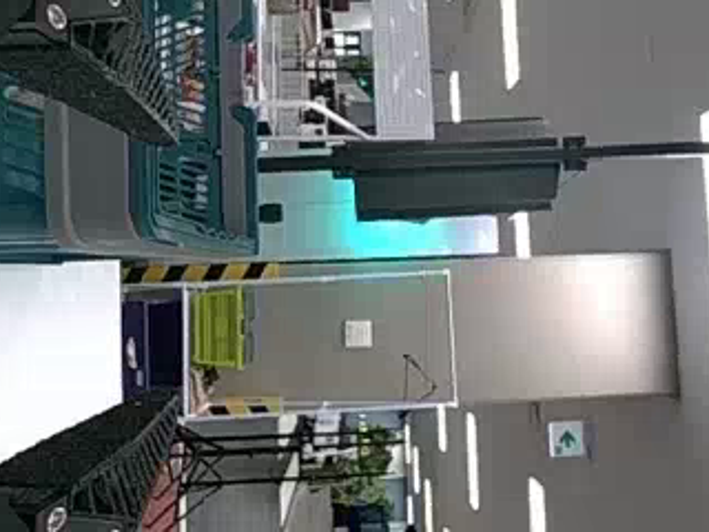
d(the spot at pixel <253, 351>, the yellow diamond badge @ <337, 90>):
no yellow diamond badge visible
high sign pixel:
<568, 440>
the spot at pixel <696, 415> camera depth:
2.16 metres
proximity winner the spot at pixel <346, 224> vs the spot at pixel <344, 105>:
the spot at pixel <346, 224>
